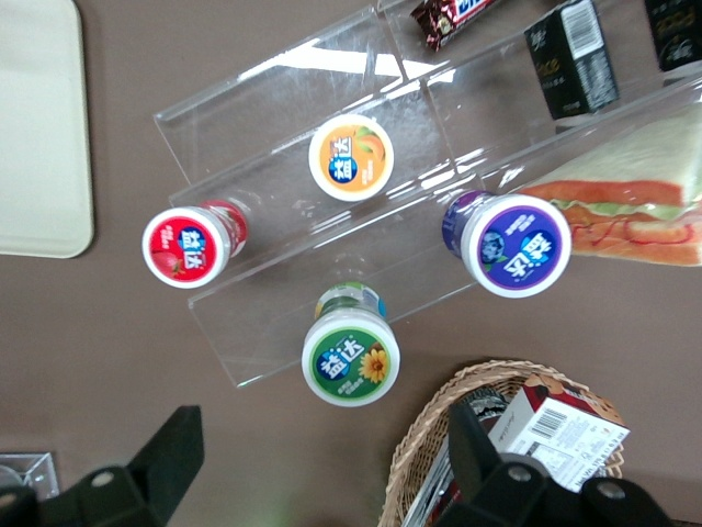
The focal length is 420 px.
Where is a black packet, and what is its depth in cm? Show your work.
Pixel: (566, 44)
Edge pixels: (537, 69), (605, 49)
Size in the image = sqrt((605 - 537)^2 + (69 - 49)^2) = 71 px
Physical size ≈ 4.8 cm
Depth = focal length * physical size / size in the image = 420 * 4.8 / 71 = 28.4 cm
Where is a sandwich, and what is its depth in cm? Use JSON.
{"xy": [627, 197], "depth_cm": 21.7}
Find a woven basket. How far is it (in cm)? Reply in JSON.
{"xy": [506, 376], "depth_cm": 42.4}
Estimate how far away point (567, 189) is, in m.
0.25
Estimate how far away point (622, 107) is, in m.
0.29
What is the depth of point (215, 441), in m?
0.51
